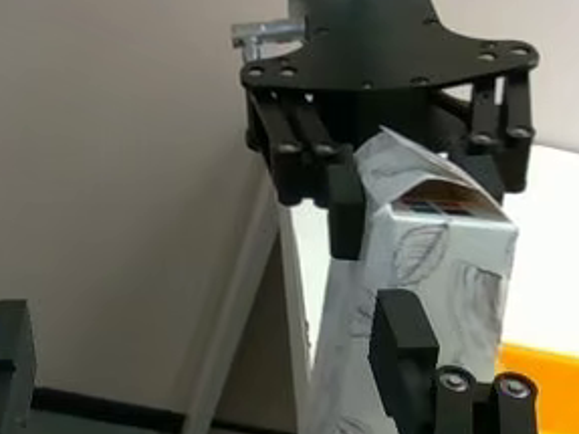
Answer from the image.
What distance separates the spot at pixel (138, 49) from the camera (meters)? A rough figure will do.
0.97 m

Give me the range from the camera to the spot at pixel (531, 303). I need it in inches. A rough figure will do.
31 in

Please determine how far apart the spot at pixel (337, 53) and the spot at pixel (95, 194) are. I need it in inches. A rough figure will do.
35 in

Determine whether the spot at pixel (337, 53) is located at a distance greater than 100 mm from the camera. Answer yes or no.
yes

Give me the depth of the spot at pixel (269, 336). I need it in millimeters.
1245 mm

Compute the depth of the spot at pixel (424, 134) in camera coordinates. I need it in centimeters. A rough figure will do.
25 cm

